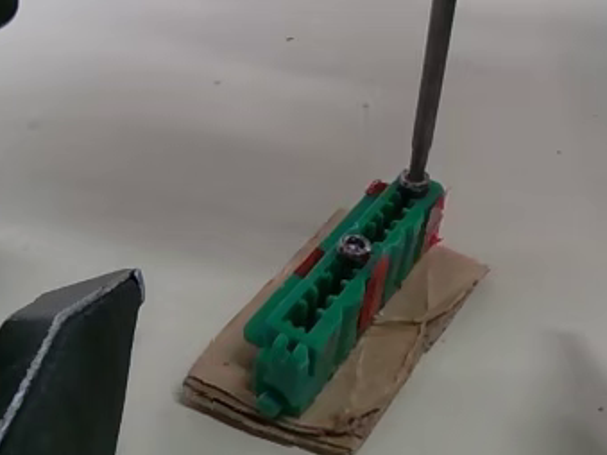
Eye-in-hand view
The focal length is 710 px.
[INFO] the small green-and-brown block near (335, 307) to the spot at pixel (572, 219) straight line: 0.059 m
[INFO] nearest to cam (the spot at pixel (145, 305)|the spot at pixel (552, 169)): the spot at pixel (145, 305)
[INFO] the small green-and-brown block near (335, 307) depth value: 0.100 m
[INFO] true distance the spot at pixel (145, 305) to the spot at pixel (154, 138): 0.051 m
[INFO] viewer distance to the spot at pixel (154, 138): 0.156 m
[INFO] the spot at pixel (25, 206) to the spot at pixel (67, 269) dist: 0.022 m
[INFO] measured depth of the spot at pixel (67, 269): 0.125 m
